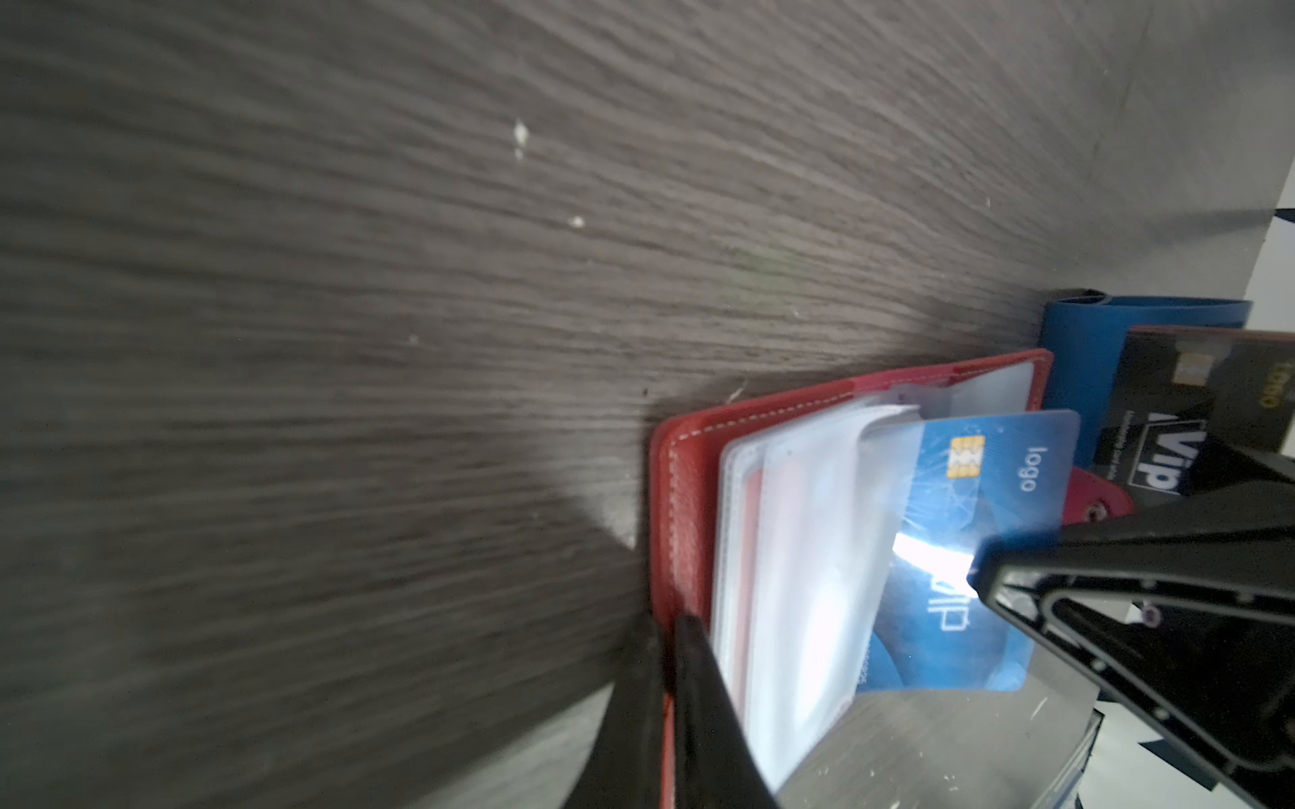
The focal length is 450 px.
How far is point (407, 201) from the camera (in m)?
0.055
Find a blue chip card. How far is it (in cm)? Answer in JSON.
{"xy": [991, 476], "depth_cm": 10.9}
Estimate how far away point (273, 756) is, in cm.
6.2
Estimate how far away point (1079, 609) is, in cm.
11.0
